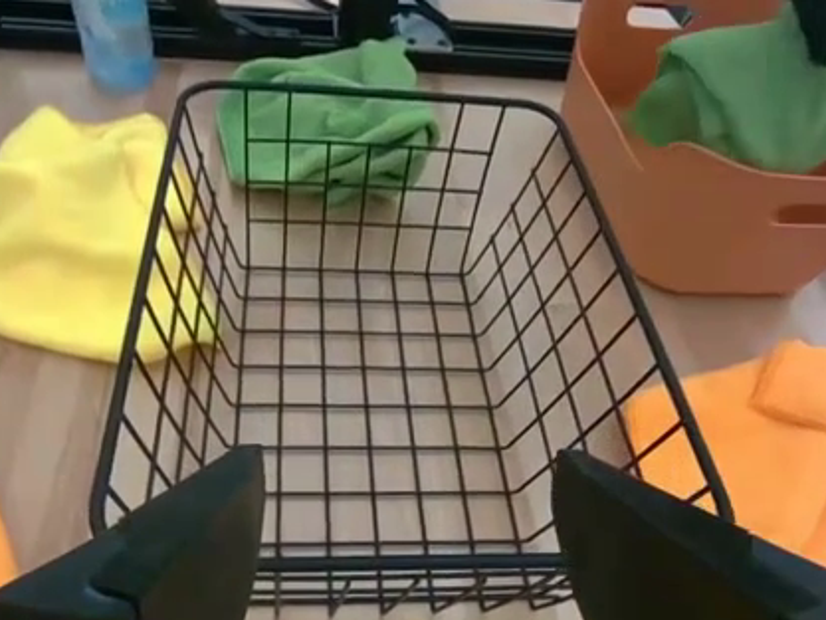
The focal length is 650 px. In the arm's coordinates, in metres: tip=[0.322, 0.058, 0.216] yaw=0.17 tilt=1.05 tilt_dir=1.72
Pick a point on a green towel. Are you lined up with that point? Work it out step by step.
Green towel: at (739, 98)
Spot straight below the gripper: below the image
Error right in the image ≈ 0.227 m
Error up in the image ≈ 0.319 m
Image right, in the arm's axes = (cos(yaw), sin(yaw)) = (cos(0.17), sin(0.17)) = (0.986, 0.169)
Image up, in the arm's axes = (-sin(yaw), cos(yaw)) = (-0.169, 0.986)
Move = error right × image right + error up × image up = 0.227 × (0.986, 0.169) + 0.319 × (-0.169, 0.986) = (0.170, 0.353) m
New position = tip + move = (0.322, 0.058) + (0.170, 0.353) = (0.492, 0.411) m
Length of the move = √(0.170² + 0.353²) = 0.392 m
Lined up (within 0.02 m)? 0.392 ≥ 0.02, so no
